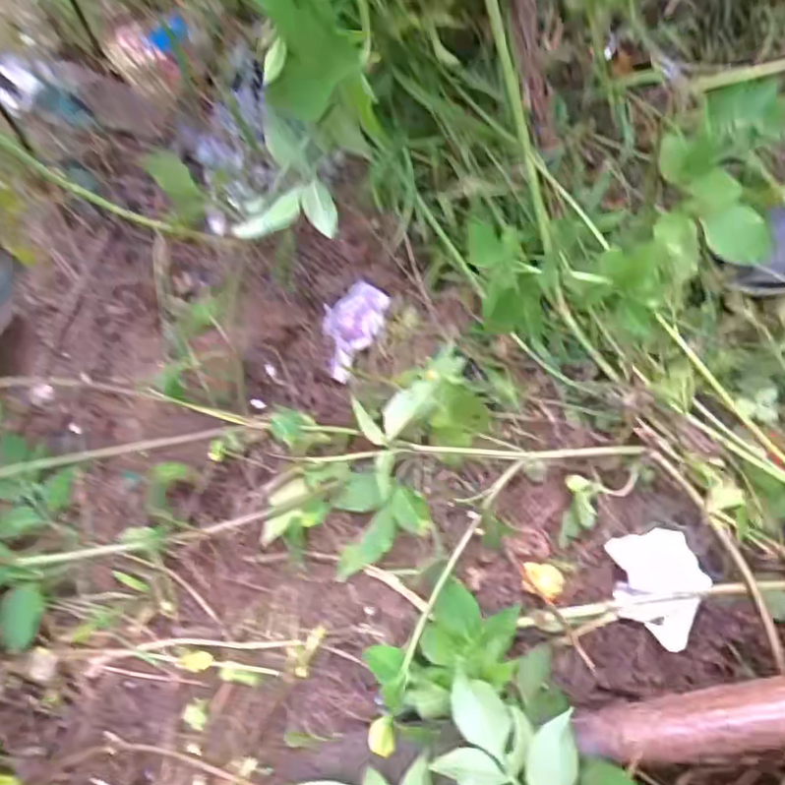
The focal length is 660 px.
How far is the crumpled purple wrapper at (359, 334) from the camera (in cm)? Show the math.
Edge pixels: (388, 296), (331, 377)
True size ≈ 8.1 cm
Size in the image = √((388 - 331)² + (377 - 296)²) = 99 px
Depth = focal length · true size / size in the image = 660 · 8.1 / 99 = 54.0 cm
